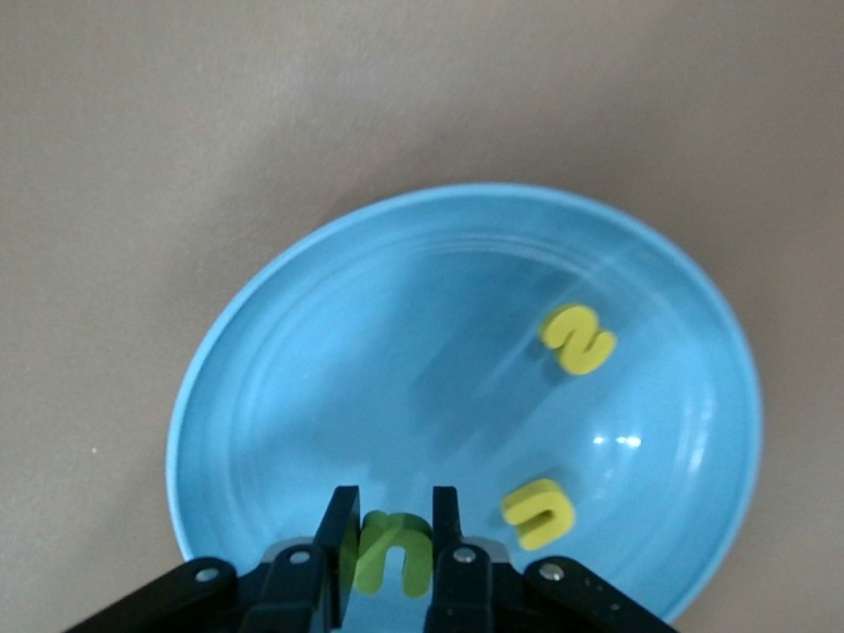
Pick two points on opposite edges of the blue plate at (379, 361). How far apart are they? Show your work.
True size ≈ 18.4 cm
Edge pixels: (193, 357), (760, 421)
Size in pixels = √((760 - 193)² + (421 - 357)²) = 571 px
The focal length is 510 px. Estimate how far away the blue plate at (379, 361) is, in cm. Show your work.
Distance = focal length × true size / size in pixels = 510 × 18.4 / 571 = 16.4 cm
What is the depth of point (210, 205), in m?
0.161
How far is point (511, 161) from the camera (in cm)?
16.7
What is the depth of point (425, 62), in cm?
15.6
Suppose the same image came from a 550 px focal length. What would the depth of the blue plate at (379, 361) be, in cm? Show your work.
Distance = focal length × true size / size in pixels = 550 × 18.4 / 571 = 17.7 cm
